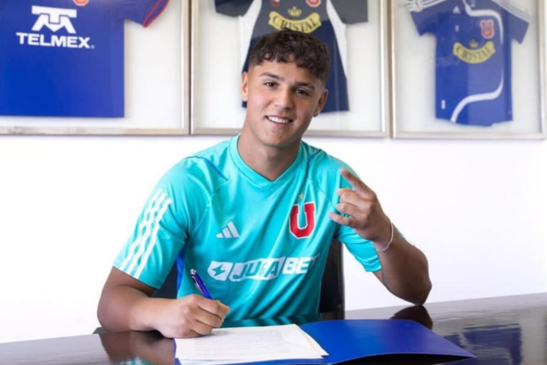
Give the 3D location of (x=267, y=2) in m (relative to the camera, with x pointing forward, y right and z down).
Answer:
(2.23, -0.02, -0.68)

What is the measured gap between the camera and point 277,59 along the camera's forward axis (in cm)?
135

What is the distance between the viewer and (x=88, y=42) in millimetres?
2006

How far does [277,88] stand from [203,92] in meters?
0.85

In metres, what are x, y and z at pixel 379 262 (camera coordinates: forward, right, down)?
(1.42, 0.25, 0.19)

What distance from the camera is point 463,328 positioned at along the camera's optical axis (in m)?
1.04

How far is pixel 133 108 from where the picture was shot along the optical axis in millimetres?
2072

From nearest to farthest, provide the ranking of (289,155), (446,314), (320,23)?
(446,314)
(289,155)
(320,23)

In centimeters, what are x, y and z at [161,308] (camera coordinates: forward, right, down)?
(99, -19, 21)

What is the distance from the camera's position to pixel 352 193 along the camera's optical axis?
117 cm

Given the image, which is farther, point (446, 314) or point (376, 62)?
point (376, 62)

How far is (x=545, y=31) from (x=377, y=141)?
99 centimetres

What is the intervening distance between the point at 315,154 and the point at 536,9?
1.78m

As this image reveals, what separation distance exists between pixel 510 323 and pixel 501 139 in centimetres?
173

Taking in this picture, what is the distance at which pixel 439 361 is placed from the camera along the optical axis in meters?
0.82

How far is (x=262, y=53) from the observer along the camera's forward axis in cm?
138

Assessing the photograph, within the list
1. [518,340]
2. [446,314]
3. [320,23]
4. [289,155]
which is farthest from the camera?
[320,23]

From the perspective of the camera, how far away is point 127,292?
1.13 metres

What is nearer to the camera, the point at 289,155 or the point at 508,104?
the point at 289,155

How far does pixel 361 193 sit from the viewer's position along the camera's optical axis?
3.84ft

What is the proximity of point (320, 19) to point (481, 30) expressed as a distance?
2.55 ft

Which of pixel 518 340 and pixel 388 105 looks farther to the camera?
pixel 388 105

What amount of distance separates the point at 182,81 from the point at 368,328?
137 cm
